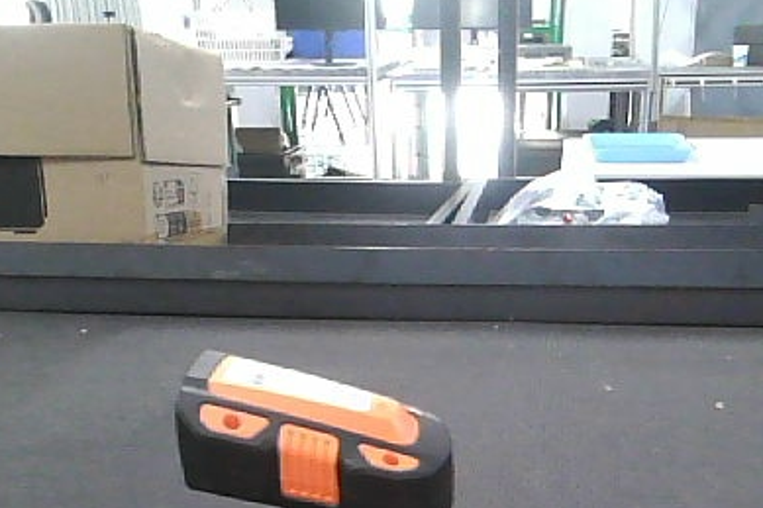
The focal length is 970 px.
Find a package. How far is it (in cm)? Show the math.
Location: (61, 132)
Edge pixels: (25, 28), (25, 238)
Apparent size = 238 - 28 = 210 px
True size ≈ 21.8 cm
Distance from the camera = focal length × true size / apparent size = 970 × 21.8 / 210 = 100.7 cm
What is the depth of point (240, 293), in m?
1.051
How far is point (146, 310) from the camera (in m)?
1.073
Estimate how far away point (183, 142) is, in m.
1.149
